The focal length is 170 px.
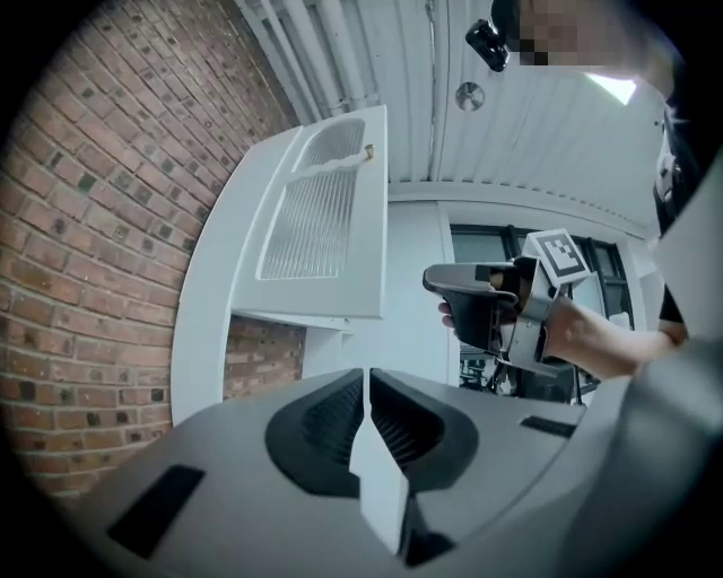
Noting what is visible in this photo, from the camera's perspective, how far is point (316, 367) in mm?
898

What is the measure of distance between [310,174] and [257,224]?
0.549 feet

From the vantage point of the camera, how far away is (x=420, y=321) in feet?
4.612

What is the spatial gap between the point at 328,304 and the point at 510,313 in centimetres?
23.1

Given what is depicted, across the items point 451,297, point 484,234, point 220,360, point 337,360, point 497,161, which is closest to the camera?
point 451,297

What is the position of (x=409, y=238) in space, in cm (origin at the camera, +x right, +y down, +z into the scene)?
(45.3, -49.0, 166.6)

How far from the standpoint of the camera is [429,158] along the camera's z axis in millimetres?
1456

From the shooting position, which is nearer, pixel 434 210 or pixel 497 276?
pixel 497 276

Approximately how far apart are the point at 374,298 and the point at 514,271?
0.543 ft

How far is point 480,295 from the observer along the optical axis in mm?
170

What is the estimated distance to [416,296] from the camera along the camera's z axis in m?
1.477

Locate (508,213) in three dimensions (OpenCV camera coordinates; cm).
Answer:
(172.7, -87.8, 159.7)

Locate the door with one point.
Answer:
[322, 220]

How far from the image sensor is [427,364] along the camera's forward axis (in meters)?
1.292

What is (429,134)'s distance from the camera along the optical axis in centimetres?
120.8

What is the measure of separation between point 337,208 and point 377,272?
0.521 feet

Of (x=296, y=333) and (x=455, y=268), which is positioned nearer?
(x=455, y=268)

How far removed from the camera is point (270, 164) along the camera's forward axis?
40.1 centimetres
